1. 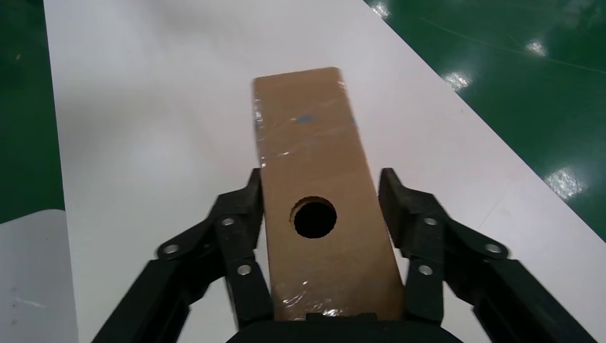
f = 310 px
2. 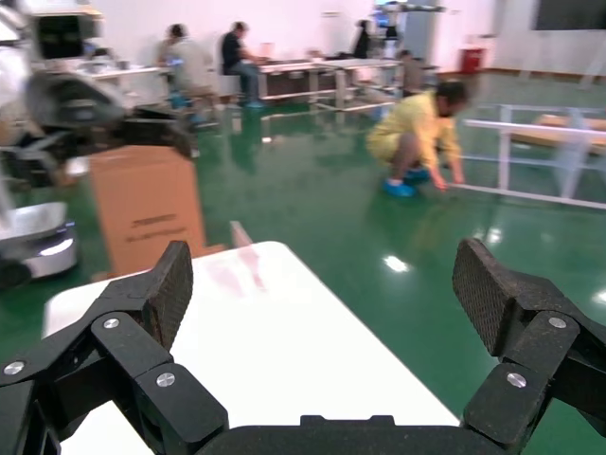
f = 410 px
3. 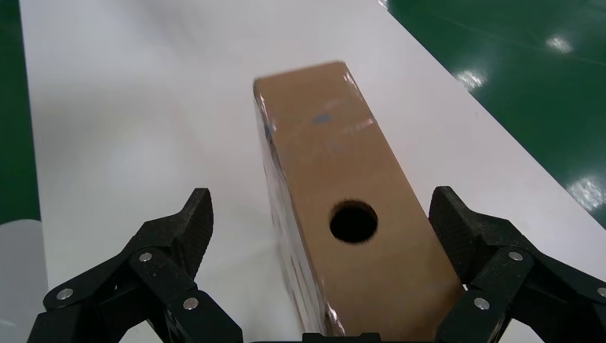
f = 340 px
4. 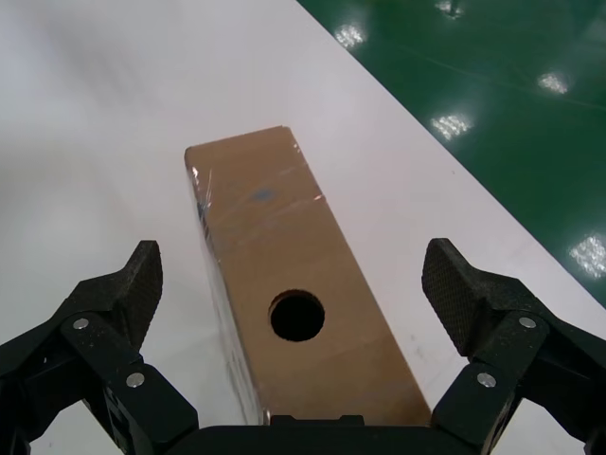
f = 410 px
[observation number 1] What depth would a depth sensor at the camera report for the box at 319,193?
5.5 inches.
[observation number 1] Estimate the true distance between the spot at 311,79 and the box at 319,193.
2.7 inches.
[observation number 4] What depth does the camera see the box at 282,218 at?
6.5 inches.
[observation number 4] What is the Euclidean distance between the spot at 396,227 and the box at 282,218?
11.8 inches.
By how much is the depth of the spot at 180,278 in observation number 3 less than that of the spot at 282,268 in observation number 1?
1.3 inches.
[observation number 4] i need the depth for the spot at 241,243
6.3 inches.
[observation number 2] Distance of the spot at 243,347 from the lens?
30.1 inches.
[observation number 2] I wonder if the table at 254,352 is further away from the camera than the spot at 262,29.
Nope.
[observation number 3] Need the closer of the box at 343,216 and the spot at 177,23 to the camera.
The box at 343,216.
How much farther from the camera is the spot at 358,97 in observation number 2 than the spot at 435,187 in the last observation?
199.3 inches.
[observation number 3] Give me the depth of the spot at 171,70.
20.6 inches.
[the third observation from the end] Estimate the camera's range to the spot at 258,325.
32.0 inches.
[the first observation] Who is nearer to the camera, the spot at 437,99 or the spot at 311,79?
The spot at 311,79.
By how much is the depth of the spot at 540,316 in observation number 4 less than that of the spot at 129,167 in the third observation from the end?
50.7 inches.
